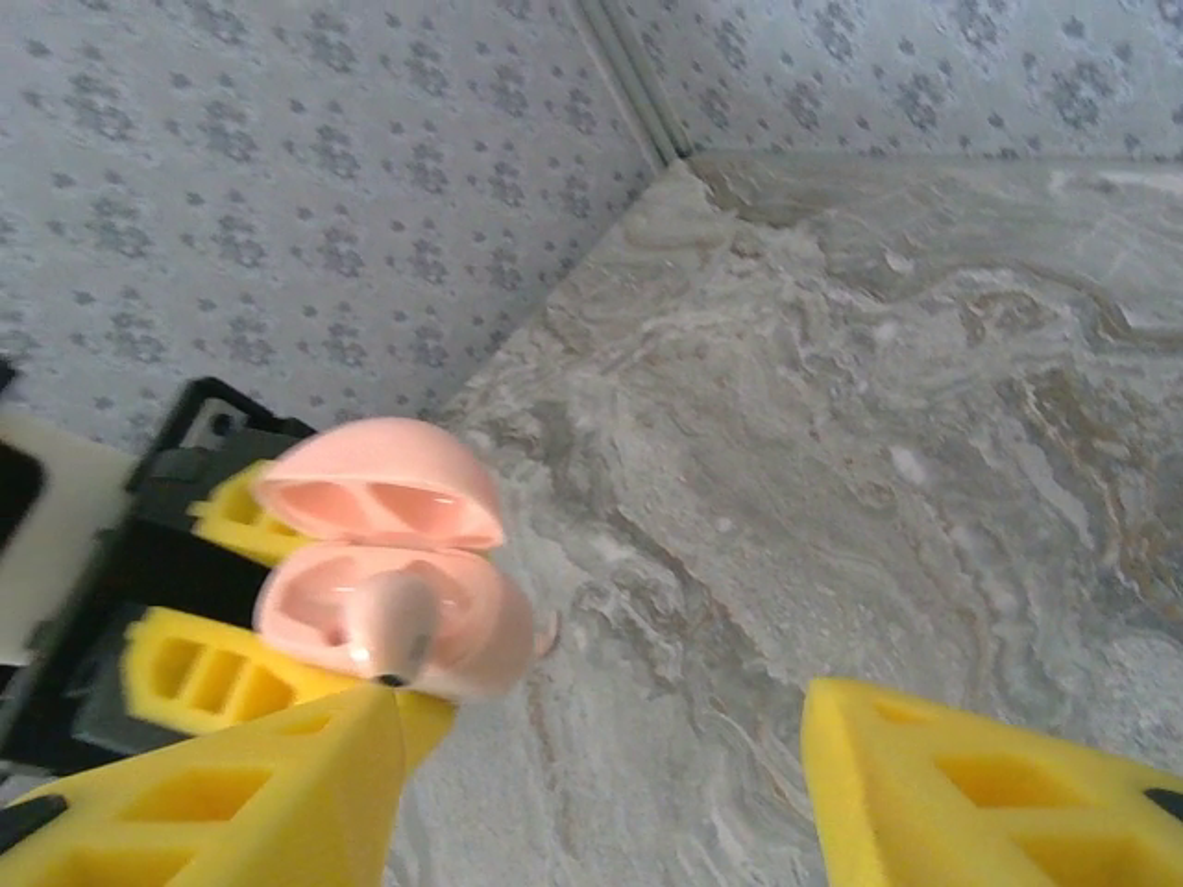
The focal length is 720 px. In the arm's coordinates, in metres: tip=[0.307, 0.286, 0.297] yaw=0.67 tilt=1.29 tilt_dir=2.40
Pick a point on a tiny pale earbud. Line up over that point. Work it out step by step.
Tiny pale earbud: at (392, 610)
Where the gripper would land: below the picture
Error right in the picture ≈ -0.022 m
Error up in the picture ≈ 0.012 m
Picture right, in the arm's axes = (cos(yaw), sin(yaw)) = (cos(0.67), sin(0.67)) = (0.784, 0.621)
Picture up, in the arm's axes = (-sin(yaw), cos(yaw)) = (-0.621, 0.784)
Move = error right × picture right + error up × picture up = -0.022 × (0.784, 0.621) + 0.012 × (-0.621, 0.784) = (-0.025, -0.004) m
New position = tip + move = (0.307, 0.286) + (-0.025, -0.004) = (0.282, 0.282) m
Length of the move = √((-0.025)² + (-0.004)²) = 0.025 m
Already lined up (within 0.02 m)? 0.025 ≥ 0.02, so no
